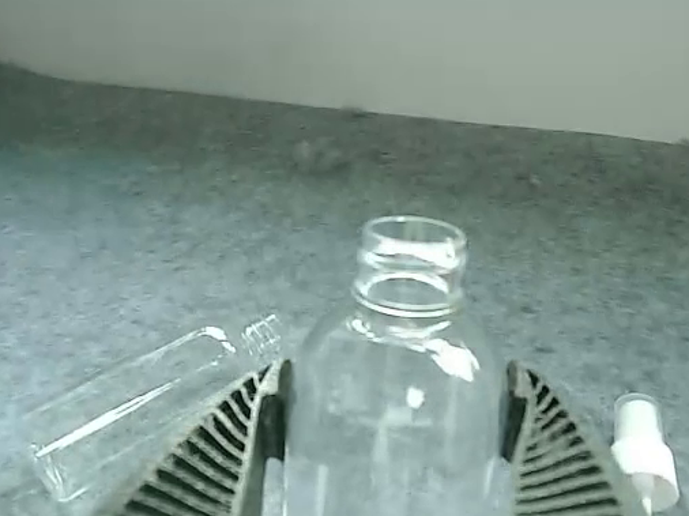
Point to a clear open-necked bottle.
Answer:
[401,342]

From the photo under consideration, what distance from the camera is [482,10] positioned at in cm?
41.2

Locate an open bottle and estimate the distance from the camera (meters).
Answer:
(139, 410), 0.287 meters

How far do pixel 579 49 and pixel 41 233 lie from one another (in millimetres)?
374

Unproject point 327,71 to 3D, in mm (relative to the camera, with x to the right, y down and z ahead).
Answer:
(-14, -150, 497)

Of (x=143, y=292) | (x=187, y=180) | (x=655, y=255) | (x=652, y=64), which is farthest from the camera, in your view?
(x=187, y=180)

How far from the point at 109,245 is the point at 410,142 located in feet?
0.716

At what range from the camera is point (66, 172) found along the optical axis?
0.479 meters

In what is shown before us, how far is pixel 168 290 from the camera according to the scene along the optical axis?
0.352 m

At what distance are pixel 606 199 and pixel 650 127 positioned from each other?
8.2 cm

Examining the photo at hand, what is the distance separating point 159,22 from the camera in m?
0.543

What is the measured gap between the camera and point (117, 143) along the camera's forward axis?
0.508 meters

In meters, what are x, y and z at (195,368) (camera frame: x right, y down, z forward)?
(-0.073, 0.054, 0.303)

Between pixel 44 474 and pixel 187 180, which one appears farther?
pixel 187 180

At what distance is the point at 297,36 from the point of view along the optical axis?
489 mm

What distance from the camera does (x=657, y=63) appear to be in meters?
0.381

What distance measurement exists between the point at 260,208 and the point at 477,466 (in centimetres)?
31.7

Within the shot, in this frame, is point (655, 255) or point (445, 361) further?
point (655, 255)

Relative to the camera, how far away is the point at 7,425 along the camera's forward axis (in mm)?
290
